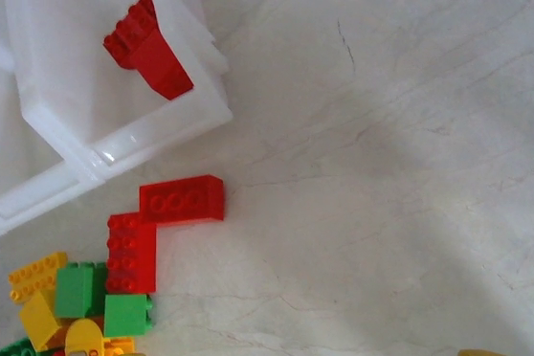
Question: Is it accurate to tell a viewer of this photo that the green block at (81, 282) sits on the right side of the red lego at (194, 200)?
Answer: no

Question: Suppose a gust pushed the green block at (81, 282) leftward in the camera's view. Would that bring it nearer to the red lego at (194, 200) side to side?
Answer: no

